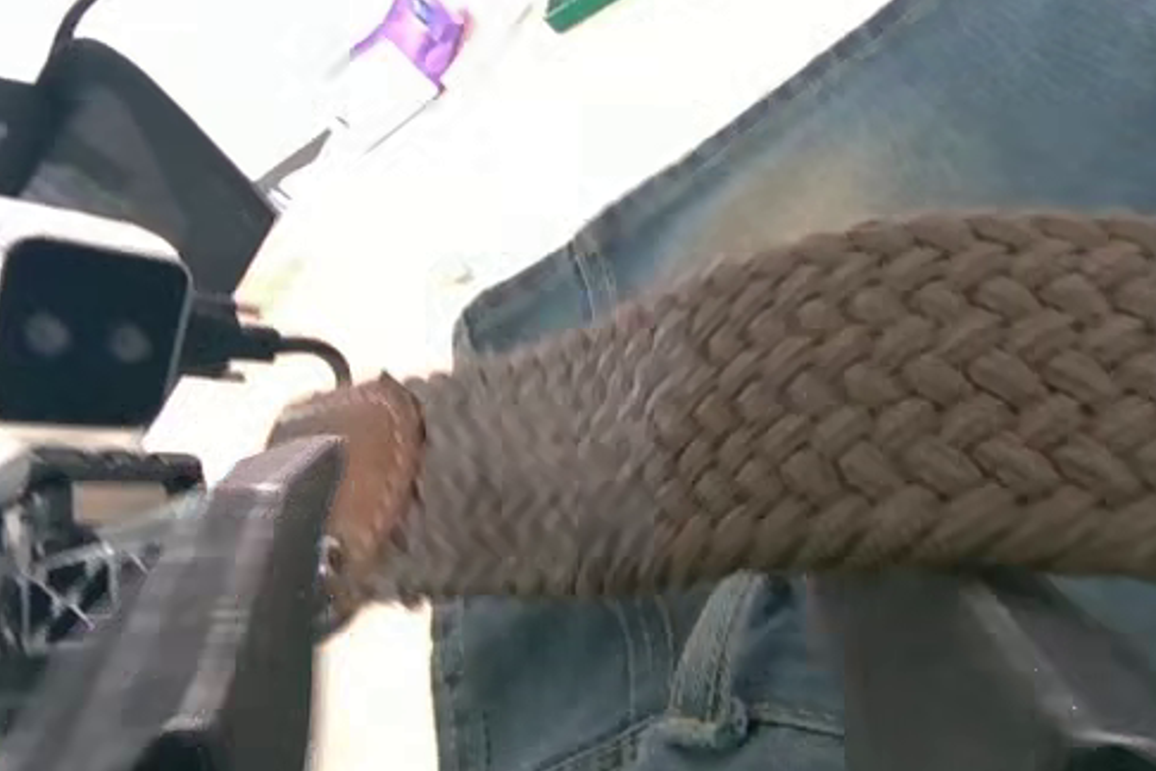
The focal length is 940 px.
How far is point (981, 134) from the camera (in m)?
0.250
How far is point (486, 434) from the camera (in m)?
0.115
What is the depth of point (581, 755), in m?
0.221
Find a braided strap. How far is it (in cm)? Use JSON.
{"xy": [862, 391], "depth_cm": 7.7}
